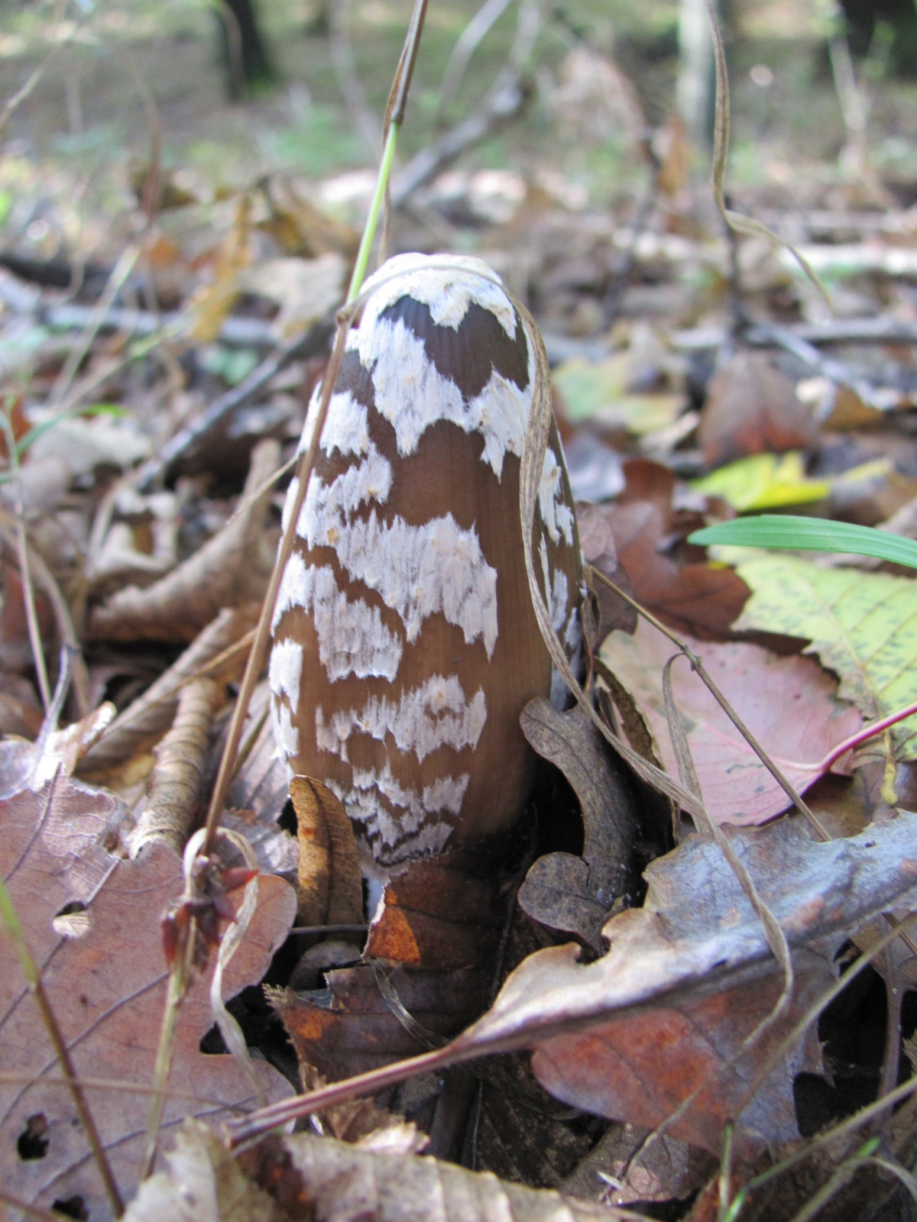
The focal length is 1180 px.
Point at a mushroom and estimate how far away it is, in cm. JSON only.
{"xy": [421, 572], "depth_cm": 15.4}
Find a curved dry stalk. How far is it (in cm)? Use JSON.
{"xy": [724, 706], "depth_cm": 15.5}
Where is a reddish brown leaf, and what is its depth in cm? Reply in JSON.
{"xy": [756, 699], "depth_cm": 18.5}
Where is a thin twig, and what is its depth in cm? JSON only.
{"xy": [229, 403], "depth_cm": 27.6}
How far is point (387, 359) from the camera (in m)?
0.154
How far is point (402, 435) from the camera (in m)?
0.153
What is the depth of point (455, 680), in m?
0.157
